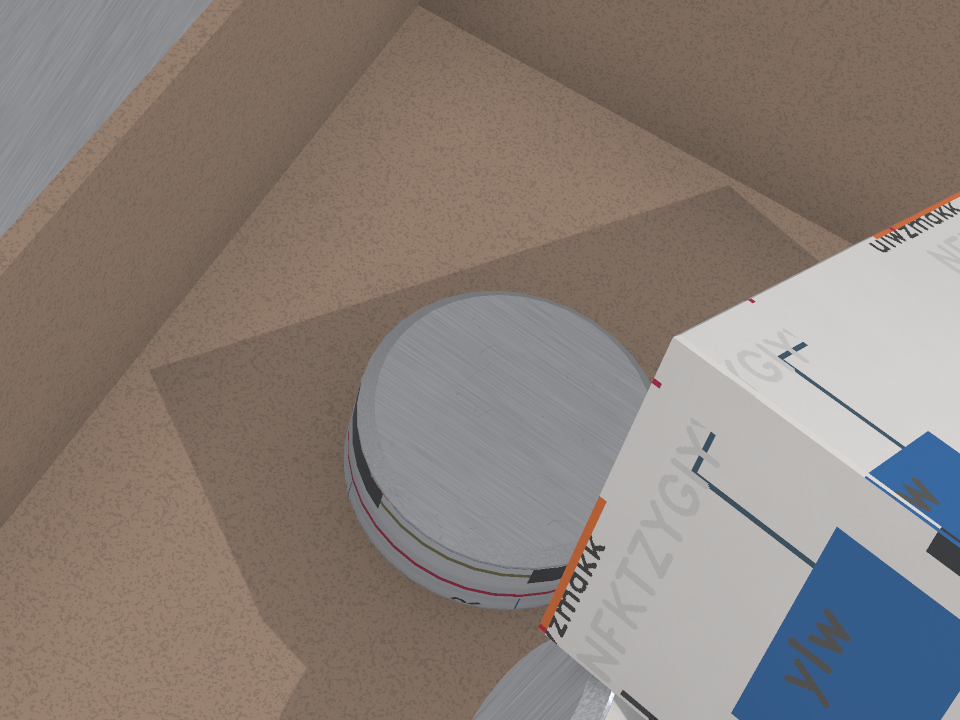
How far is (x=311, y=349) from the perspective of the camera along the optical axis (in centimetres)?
54.4

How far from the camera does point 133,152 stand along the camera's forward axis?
1.434 feet

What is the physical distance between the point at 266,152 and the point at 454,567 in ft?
0.447

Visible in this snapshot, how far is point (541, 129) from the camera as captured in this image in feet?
1.978

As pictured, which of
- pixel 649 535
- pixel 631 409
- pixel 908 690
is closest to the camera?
pixel 908 690

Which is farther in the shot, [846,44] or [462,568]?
[846,44]

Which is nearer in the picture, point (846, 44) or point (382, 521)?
point (382, 521)

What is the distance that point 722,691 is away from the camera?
37.8cm

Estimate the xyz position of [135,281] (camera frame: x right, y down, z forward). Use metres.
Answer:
(-0.090, -0.020, 0.492)

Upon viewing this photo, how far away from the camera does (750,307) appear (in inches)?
14.82

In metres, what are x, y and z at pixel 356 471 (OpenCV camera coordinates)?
(-0.033, 0.030, 0.504)

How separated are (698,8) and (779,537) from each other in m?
0.246

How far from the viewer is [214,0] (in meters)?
0.451

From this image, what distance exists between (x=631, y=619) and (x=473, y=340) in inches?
5.64

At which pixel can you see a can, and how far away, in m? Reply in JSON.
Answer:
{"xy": [488, 443], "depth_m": 0.498}

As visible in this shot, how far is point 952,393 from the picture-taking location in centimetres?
37.5

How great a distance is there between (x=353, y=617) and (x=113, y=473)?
0.076m

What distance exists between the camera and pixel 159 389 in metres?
0.527
